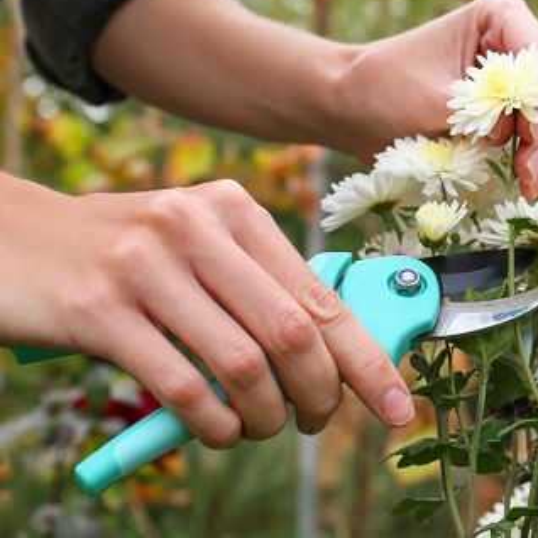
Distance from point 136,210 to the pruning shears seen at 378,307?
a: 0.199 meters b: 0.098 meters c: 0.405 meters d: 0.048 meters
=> b
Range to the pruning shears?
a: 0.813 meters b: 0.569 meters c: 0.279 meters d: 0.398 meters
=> b
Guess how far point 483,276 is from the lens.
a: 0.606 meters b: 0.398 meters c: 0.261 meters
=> a
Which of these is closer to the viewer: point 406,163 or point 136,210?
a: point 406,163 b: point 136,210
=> b
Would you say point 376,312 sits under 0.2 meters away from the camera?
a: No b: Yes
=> a
